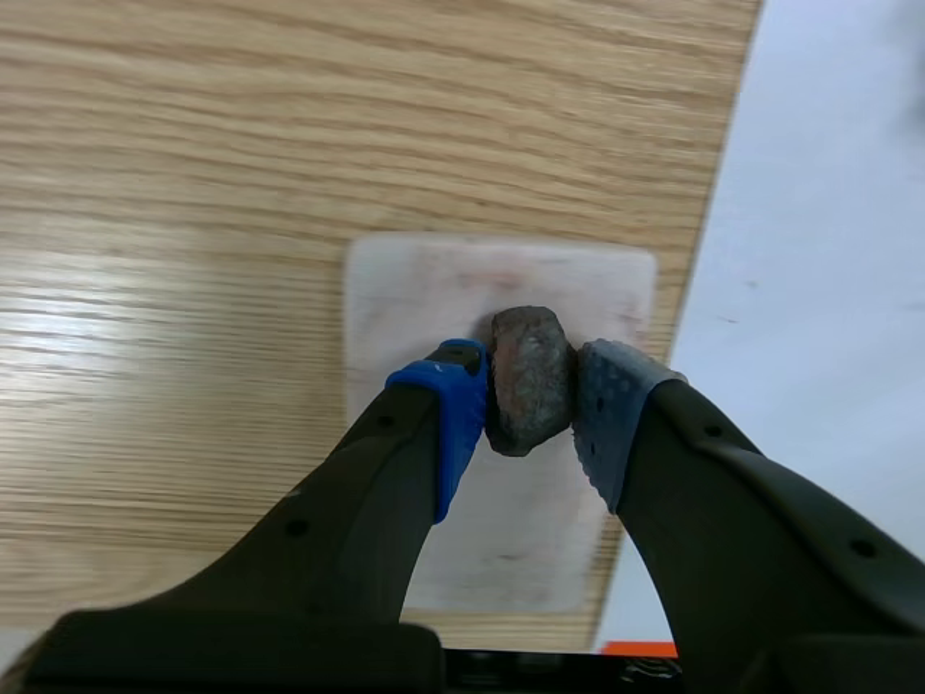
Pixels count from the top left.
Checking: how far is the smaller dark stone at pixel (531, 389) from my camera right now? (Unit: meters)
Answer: 0.131 m
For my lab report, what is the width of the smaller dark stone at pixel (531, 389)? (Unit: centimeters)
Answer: 2.0 cm
